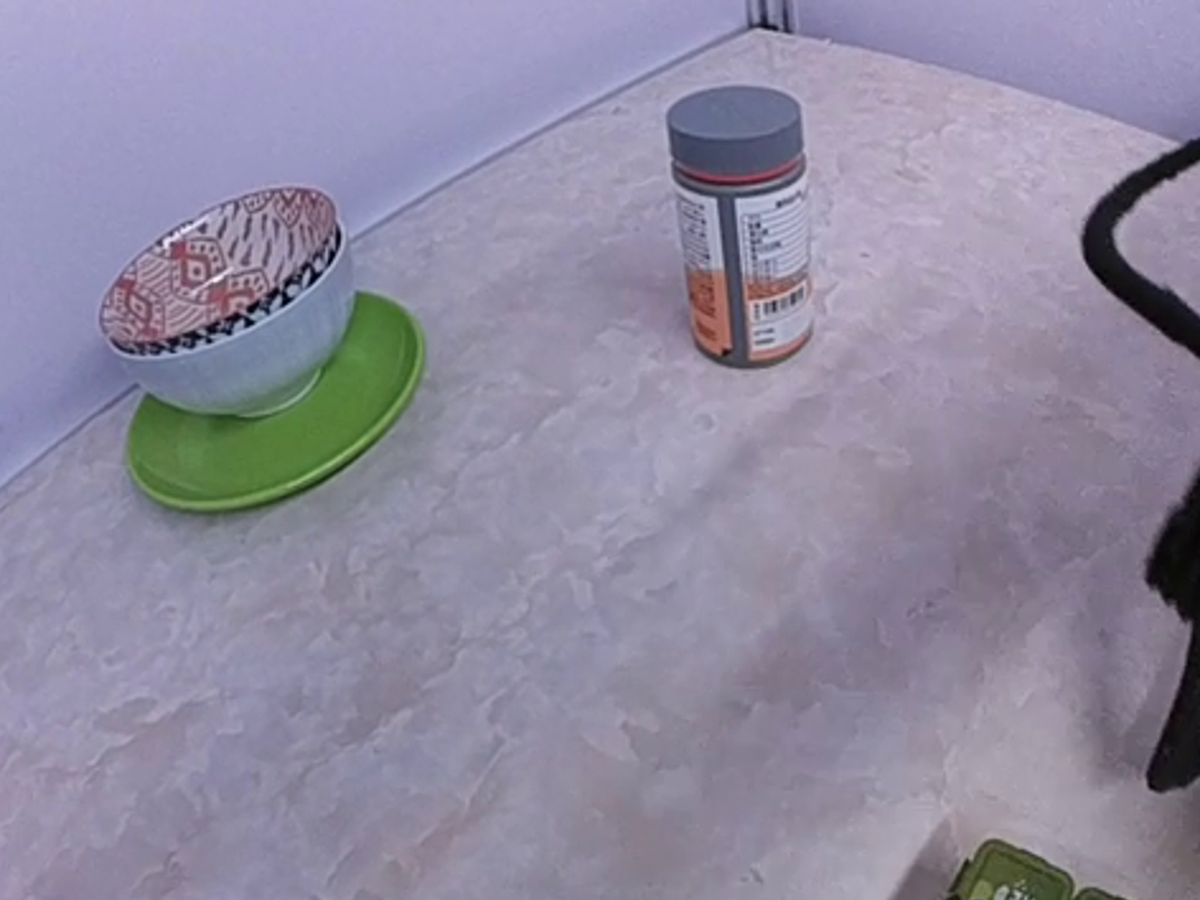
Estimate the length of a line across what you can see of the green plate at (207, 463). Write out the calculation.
Actual size ~ 14.2 cm
Edges: (138, 484), (423, 348)
Size in pixels = sqrt((423 - 138)**2 + (484 - 348)**2) = 316 px
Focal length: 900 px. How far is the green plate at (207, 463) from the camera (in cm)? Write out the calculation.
Depth = focal length * actual size / size in pixels = 900 * 14.2 / 316 = 40.4 cm
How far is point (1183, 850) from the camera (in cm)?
20.2
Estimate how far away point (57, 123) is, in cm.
38.5
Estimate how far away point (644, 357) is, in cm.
38.9
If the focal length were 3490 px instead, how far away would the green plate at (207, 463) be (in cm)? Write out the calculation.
Depth = focal length * actual size / size in pixels = 3490 * 14.2 / 316 = 156.8 cm
